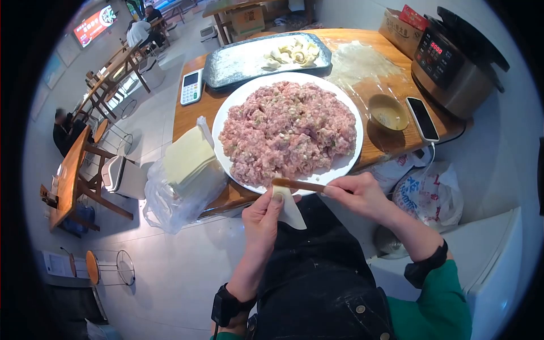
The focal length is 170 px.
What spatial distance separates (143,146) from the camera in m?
1.44

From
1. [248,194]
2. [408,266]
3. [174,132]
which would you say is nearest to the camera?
[408,266]

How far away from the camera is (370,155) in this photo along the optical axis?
38.0 centimetres

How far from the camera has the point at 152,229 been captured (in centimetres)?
105.1

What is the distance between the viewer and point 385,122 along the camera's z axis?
0.38 metres

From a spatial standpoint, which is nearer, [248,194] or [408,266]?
[408,266]

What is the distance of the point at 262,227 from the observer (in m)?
0.25

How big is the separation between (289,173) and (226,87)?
0.34 m

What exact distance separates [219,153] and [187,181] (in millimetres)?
109

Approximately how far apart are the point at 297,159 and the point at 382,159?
22.3 centimetres

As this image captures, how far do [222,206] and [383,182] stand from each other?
2.705 feet

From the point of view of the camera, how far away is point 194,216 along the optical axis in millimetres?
336

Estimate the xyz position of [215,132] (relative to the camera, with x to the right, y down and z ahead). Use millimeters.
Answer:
(-172, -107, 386)

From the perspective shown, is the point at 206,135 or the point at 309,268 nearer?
the point at 206,135

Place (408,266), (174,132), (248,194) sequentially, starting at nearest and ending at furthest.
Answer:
(408,266) < (248,194) < (174,132)

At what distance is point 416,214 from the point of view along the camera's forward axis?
0.76 meters

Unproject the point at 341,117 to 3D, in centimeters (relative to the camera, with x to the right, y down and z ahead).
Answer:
(10.9, -11.7, 32.0)

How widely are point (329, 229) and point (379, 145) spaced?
0.832 ft

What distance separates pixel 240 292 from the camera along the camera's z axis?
9.66 inches

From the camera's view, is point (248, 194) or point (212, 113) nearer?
point (248, 194)

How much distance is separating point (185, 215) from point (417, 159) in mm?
956

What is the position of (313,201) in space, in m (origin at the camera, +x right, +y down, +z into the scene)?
(0.075, 0.069, 0.482)

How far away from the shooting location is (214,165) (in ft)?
1.02
